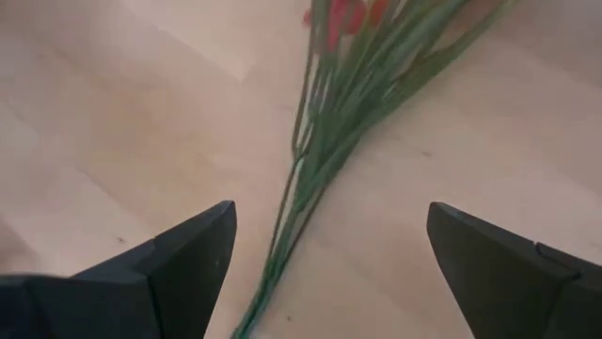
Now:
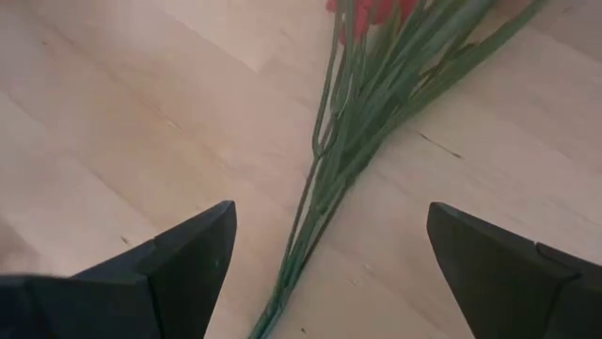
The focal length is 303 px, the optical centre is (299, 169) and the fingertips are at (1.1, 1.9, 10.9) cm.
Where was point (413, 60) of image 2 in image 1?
[382, 68]
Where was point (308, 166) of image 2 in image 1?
[289, 167]
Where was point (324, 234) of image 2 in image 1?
[306, 230]
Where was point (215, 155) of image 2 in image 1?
[204, 159]
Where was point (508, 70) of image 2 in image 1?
[474, 76]
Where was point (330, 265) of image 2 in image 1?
[313, 259]
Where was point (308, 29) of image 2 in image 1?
[287, 41]
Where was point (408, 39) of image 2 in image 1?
[377, 48]
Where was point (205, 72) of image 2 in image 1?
[194, 83]
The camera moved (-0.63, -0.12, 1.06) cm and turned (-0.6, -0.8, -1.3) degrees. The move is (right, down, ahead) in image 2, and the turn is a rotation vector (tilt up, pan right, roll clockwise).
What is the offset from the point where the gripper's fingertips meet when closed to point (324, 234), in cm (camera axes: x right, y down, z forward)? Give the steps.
In image 1: (306, 230)
Lens distortion: small
Corrected for the turn = (306, 230) rotated by (0.6, 0.8, 1.3) degrees = (309, 227)
Shift in x = 309 - 324 = -15 px
Pixels from centre = 309 - 299 = 10 px
Depth = (focal length · move right - pixels from centre · move ahead) / shift = (303 · (-0.63) - 10 · 1.06) / (-15) = (-190.89 - 10.6) / (-15) = -201.49 / (-15) = 13.4 cm
Right of the camera = (x - centre x) · depth / focal length = (324 - 299) · 13.4 / 303 = 1.1 cm
Down from the camera = (y - centre y) · depth / focal length = (234 - 169) · 13.4 / 303 = 2.9 cm
From the fingertips = (right, down, depth) - fingertips = (1.1, 2.9, 13.4) - (1.1, 1.9, 10.9) = (0.0, 1.0, 2.5) cm
Would the fingertips close on that exact spot? no
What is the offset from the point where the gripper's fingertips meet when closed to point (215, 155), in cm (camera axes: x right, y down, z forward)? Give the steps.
In image 1: (204, 159)
Lens distortion: small
Corrected for the turn = (204, 159) rotated by (0.6, 0.8, 1.3) degrees = (209, 154)
Shift in x = 209 - 215 = -6 px, too small to triangulate
Depth by eye ≈ 13.9 cm
Right of the camera = (x - centre x) · depth / focal length = (215 - 299) · 13.9 / 303 = -3.9 cm
Down from the camera = (y - centre y) · depth / focal length = (155 - 169) · 13.9 / 303 = -0.6 cm
From the fingertips = (right, down, depth) - fingertips = (-3.9, -0.6, 13.9) - (1.1, 1.9, 10.9) = (-5.0, -2.5, 3.0) cm
Would the fingertips close on that exact spot? no
